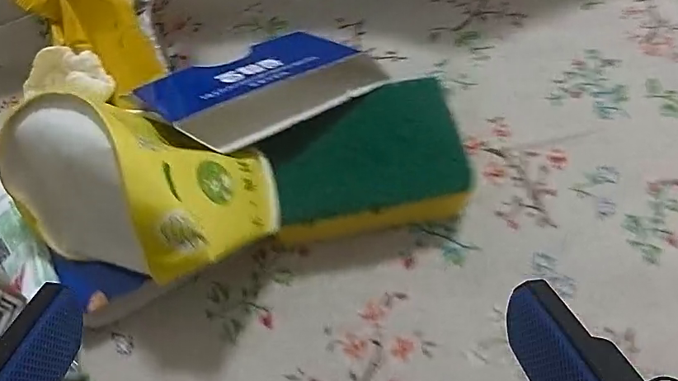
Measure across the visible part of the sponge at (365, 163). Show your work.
Physical size ≈ 5.6 cm
Opposite edges: (350, 101), (381, 229)
Size in the image = √((381 − 350)² + (229 − 101)²) = 132 px
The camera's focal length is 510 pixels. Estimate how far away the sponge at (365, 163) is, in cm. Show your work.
Distance from the camera = focal length × physical size / size in the image = 510 × 5.6 / 132 = 21.6 cm
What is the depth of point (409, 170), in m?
0.203
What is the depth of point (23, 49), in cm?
27.3
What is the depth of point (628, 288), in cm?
19.1
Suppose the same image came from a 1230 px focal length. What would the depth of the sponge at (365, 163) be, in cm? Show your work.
Distance from the camera = focal length × physical size / size in the image = 1230 × 5.6 / 132 = 52.2 cm
